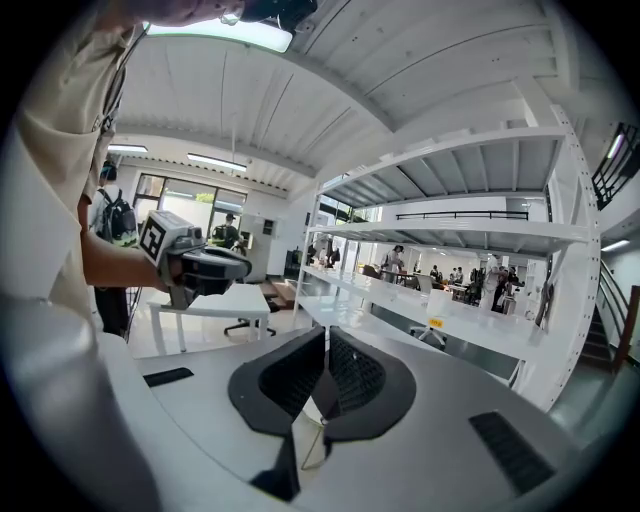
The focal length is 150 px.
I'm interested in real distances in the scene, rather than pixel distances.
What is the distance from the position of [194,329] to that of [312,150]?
10.700ft

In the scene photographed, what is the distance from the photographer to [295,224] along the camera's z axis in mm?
4924

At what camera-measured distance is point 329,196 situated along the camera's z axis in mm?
1708

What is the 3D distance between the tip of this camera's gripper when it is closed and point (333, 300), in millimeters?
1768

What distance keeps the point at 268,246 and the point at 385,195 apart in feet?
11.96

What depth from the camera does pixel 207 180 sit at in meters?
3.50

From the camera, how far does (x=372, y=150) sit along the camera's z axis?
171.3 cm

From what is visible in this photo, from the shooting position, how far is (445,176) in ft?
2.63

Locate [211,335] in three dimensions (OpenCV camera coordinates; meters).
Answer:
(-1.411, 0.975, 1.471)

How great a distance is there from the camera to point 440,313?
1.734ft

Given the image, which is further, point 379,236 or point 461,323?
point 379,236

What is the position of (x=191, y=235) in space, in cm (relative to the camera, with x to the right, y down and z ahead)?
(-24.2, -3.7, 21.7)

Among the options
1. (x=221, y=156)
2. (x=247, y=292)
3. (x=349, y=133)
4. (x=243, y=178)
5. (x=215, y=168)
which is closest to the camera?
(x=247, y=292)

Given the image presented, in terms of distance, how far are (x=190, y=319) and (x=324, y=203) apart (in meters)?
5.21

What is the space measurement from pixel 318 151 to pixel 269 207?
2.69m

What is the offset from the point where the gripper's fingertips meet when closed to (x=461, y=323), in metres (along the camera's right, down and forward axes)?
(0.555, 0.219, 0.354)

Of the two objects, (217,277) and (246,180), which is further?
(246,180)

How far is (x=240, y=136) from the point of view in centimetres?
199.2

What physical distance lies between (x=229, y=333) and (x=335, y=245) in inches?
186.64

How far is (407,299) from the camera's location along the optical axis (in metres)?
0.73

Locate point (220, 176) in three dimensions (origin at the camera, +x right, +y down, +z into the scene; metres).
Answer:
(-3.023, -2.286, 3.513)

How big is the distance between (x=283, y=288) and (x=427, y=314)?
3.27 m

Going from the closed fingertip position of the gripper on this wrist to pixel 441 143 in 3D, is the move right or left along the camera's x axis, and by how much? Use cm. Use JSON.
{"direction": "right", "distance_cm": 58.9}

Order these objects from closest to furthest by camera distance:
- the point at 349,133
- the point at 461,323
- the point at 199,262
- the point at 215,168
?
the point at 199,262
the point at 461,323
the point at 349,133
the point at 215,168

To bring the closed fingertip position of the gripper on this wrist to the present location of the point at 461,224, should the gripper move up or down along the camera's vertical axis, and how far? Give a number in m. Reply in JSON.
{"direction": "up", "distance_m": 0.182}

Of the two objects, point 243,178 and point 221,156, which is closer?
point 221,156

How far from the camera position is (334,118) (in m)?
1.54
